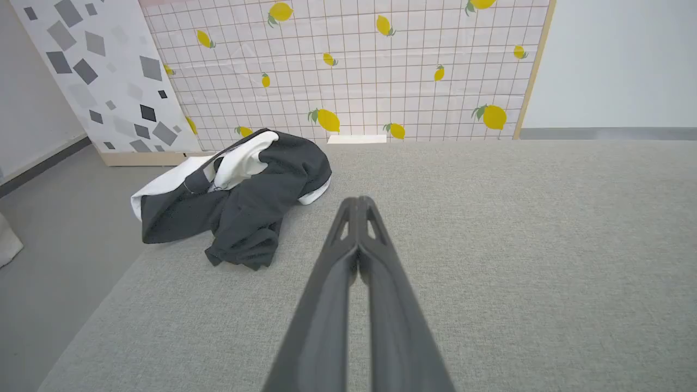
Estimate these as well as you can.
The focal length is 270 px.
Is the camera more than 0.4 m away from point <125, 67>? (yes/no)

yes

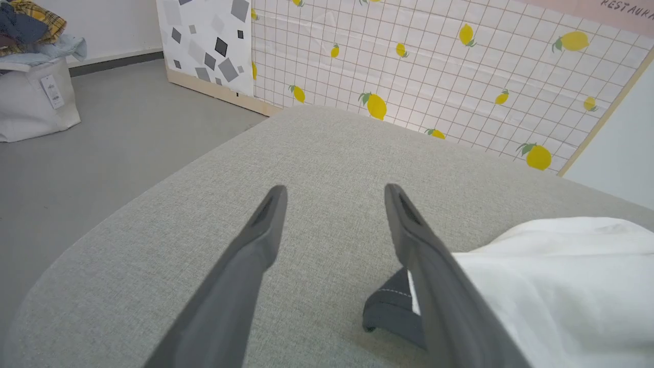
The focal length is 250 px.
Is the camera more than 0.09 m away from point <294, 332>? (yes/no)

yes

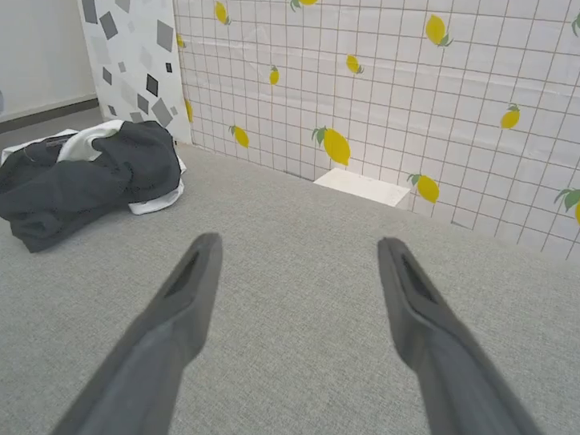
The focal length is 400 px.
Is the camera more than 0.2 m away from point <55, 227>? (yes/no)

yes

